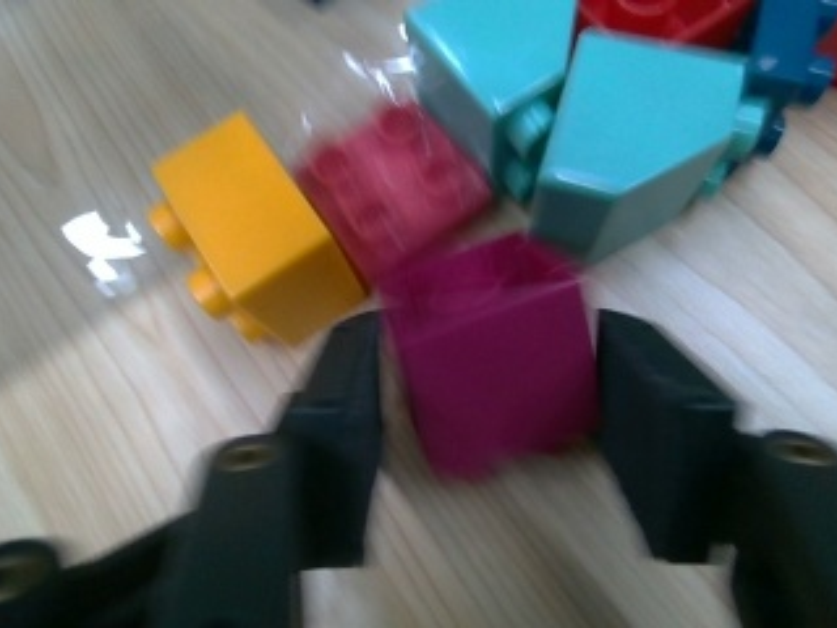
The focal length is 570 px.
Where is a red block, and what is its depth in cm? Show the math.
Position in the image: (391, 184)
Edge pixels: (357, 130), (434, 242)
Span in the image = √((434 − 357)² + (242 − 130)²) = 136 px
Physical span ≈ 2.9 cm
Depth = focal length × physical span / span in the image = 570 × 2.9 / 136 = 12.2 cm
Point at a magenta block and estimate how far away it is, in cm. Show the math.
Position in the image: (487, 325)
Edge pixels: (405, 381), (586, 329)
Span in the image = √((586 − 405)² + (381 − 329)²) = 188 px
Physical span ≈ 2.8 cm
Depth = focal length × physical span / span in the image = 570 × 2.8 / 188 = 8.5 cm
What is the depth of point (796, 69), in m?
0.10
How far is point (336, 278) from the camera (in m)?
0.10
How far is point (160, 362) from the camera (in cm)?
12.1
